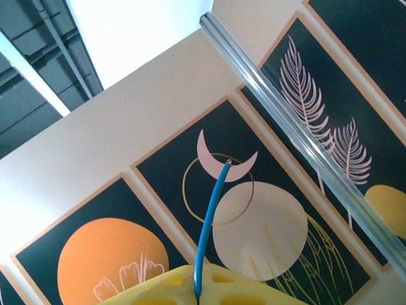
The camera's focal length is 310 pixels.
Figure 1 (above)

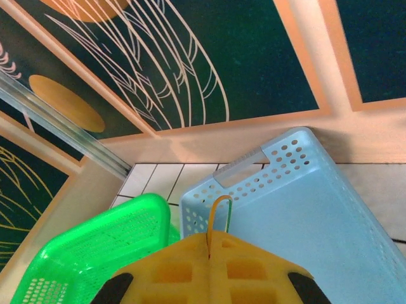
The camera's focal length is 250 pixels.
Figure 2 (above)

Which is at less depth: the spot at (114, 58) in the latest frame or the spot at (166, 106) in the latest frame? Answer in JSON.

{"estimate": "spot at (114, 58) in the latest frame"}

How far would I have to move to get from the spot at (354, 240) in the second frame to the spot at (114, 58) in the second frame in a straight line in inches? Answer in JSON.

{"estimate_in": 15.2}

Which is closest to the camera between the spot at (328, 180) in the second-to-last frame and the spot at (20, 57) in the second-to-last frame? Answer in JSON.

{"estimate": "spot at (328, 180) in the second-to-last frame"}

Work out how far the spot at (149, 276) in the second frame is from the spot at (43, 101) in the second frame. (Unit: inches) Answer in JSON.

{"estimate_in": 25.4}

